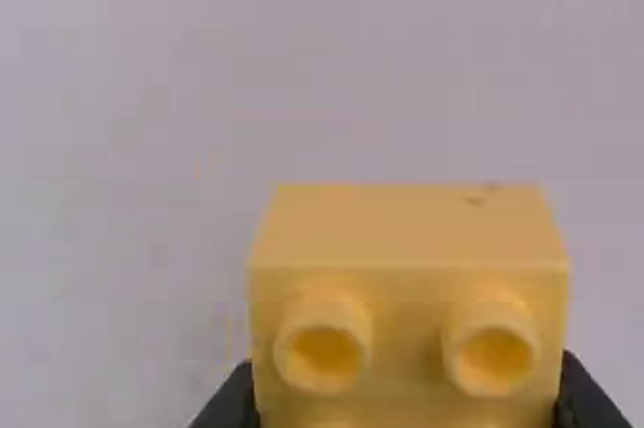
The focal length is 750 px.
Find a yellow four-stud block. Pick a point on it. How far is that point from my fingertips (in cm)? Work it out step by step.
Where the fingertips would meet: at (404, 396), depth ≈ 9.5 cm
Yellow four-stud block: at (407, 304), depth ≈ 7.8 cm
Forward = object depth - fingertip depth = 7.8 - 9.5 = -1.7 cm
Right of the fingertips ≈ 0.0 cm
Down from the fingertips ≈ -1.6 cm
Straight-line distance = √(forward² + right² + down²) = √((-1.7)² + 0.0² + (-1.6)²) = 2.3 cm
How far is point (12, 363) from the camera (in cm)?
23.0
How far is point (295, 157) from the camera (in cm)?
29.5
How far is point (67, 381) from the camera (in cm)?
23.2
